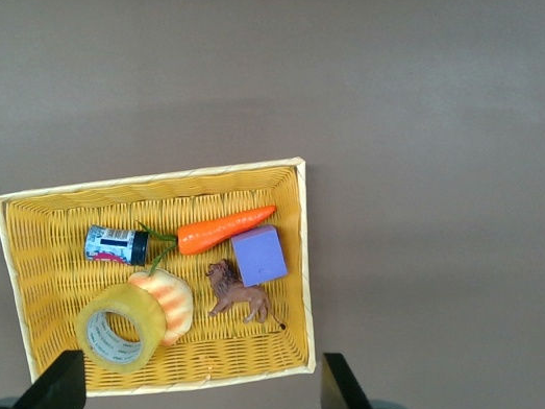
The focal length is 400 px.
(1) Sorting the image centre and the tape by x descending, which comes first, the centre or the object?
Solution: the centre
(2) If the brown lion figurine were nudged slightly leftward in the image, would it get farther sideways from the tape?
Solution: no
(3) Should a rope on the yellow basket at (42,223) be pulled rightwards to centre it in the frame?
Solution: yes
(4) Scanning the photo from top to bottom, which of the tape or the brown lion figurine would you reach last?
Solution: the tape
